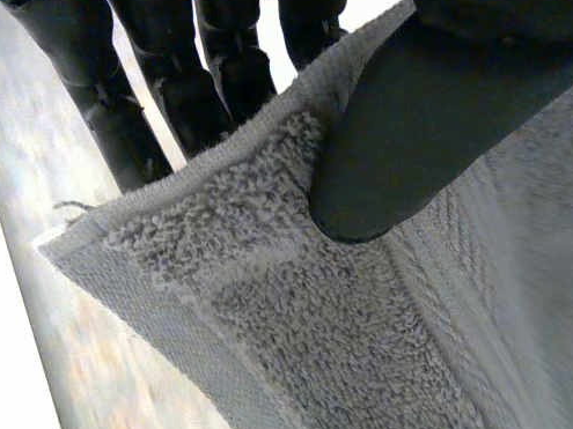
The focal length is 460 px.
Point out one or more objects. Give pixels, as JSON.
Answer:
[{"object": "towel", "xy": [305, 350]}]

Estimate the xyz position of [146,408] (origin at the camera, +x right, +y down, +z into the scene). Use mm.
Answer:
(-162, 226, 521)

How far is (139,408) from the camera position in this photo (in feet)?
1.715

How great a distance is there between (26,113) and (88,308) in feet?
1.242

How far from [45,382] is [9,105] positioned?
0.479 meters

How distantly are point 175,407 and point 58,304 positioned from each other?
0.714 ft

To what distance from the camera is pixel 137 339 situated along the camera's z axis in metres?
0.557

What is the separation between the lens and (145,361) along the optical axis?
54.3cm

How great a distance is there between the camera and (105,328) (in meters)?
0.569

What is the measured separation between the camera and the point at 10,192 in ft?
2.307

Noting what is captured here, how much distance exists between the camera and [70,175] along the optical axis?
2.262ft

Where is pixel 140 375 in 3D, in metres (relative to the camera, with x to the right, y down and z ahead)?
(-0.174, 0.192, 0.538)

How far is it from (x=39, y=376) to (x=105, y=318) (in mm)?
101

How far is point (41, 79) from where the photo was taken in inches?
30.85

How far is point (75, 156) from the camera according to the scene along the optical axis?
2.300 feet
